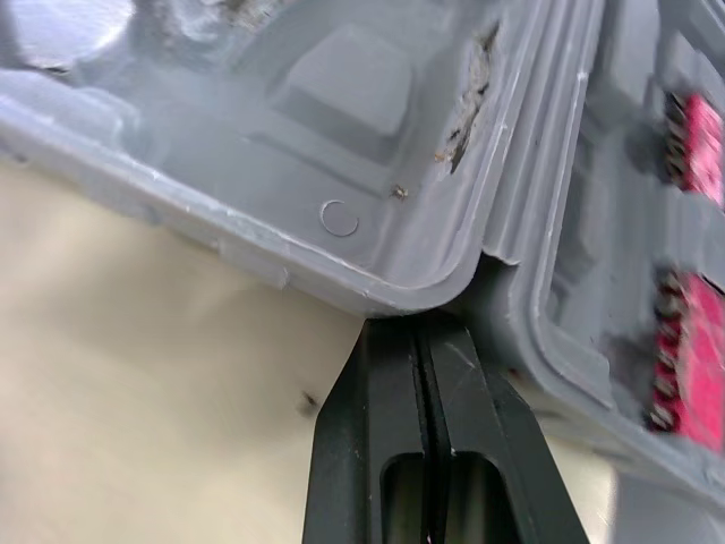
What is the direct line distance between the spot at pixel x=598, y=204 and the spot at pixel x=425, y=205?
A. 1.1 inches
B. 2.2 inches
B. 2.2 inches
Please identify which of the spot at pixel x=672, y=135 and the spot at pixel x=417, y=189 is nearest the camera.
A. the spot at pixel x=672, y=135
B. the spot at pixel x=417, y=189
B. the spot at pixel x=417, y=189
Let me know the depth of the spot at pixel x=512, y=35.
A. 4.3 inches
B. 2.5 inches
A. 4.3 inches
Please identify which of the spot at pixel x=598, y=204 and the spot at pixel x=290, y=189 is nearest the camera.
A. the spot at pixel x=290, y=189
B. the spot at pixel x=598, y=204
A. the spot at pixel x=290, y=189
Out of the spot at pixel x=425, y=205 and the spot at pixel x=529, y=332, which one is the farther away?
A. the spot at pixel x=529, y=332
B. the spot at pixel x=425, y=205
B. the spot at pixel x=425, y=205
